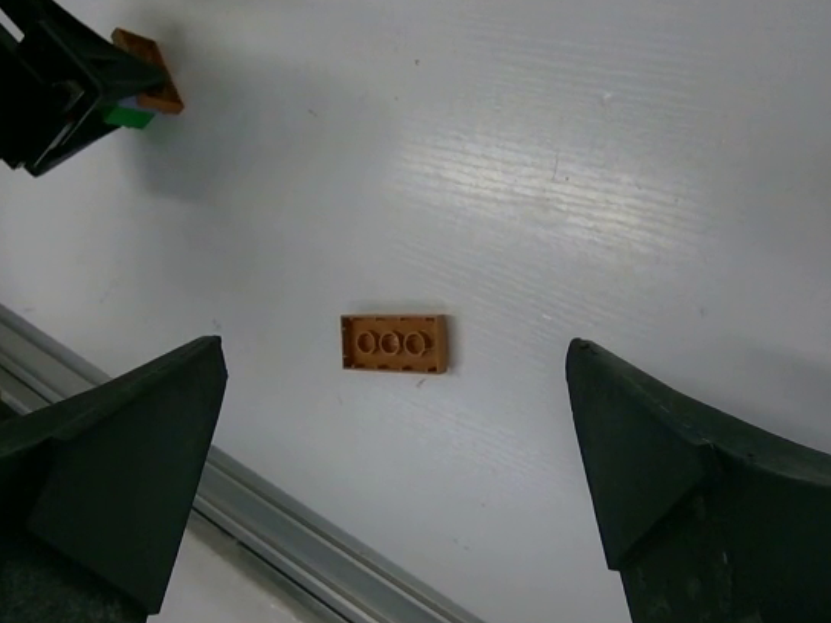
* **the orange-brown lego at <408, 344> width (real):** 30 millimetres
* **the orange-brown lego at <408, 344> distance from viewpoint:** 331 millimetres
